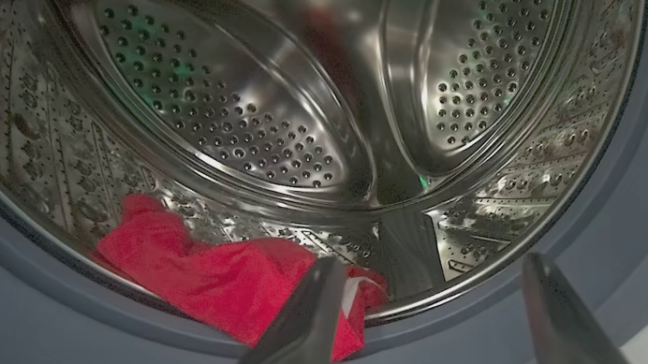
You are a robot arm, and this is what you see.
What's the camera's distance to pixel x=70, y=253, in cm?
Around 23.8 cm.

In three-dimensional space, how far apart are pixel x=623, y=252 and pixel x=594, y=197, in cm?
~2.7 cm

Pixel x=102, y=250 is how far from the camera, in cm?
24.5 cm.

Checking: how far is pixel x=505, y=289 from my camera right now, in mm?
I'd say 199 mm.

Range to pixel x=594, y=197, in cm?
Around 16.3 cm.

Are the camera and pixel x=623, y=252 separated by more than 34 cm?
no

